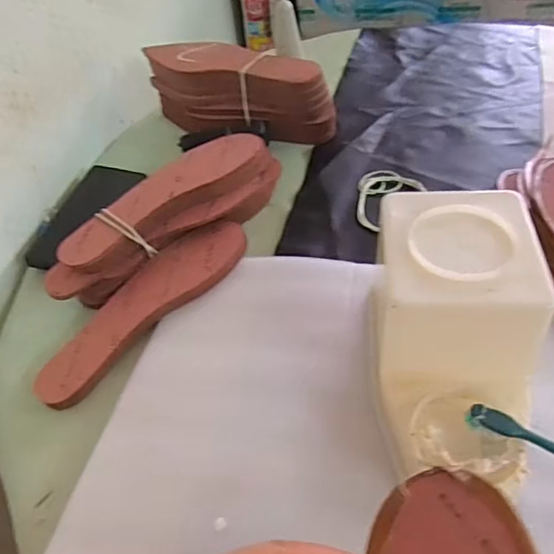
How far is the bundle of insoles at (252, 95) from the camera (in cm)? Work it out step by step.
Edges: (152, 83), (332, 100)
True span ≈ 23.3 cm
Span in the image = √((332 - 152)² + (100 - 83)²) = 181 px
Focal length ≈ 520 px
Depth = focal length × true span / span in the image = 520 × 23.3 / 181 = 66.9 cm
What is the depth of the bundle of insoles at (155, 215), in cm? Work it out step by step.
Edges: (45, 285), (271, 155)
True span ≈ 27.1 cm
Span in the image = √((271 - 45)² + (285 - 155)²) = 261 px
Depth = focal length × true span / span in the image = 520 × 27.1 / 261 = 54.0 cm
